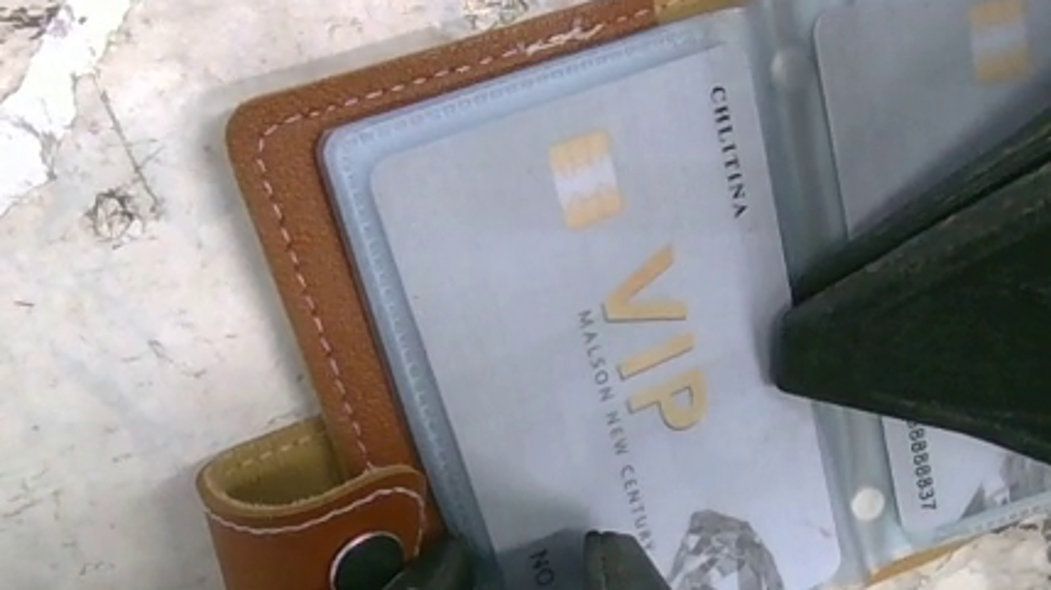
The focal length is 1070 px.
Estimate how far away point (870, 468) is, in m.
0.168
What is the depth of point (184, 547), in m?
0.140
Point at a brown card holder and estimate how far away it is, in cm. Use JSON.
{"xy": [312, 493], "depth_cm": 14.0}
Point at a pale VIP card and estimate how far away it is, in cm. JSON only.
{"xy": [579, 219], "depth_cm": 13.9}
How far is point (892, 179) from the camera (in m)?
0.155
